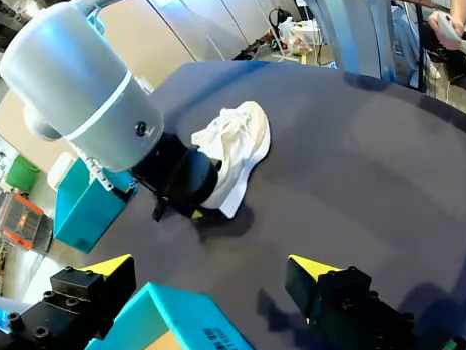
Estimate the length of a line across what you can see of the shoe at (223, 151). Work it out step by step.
True size ≈ 13.5 cm
Edges: (194, 135), (253, 167)
Size in the image = sqrt((253 - 194)^2 + (167 - 135)^2) = 67 px
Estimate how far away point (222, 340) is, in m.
0.22
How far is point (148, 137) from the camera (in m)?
0.21
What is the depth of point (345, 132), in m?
0.37
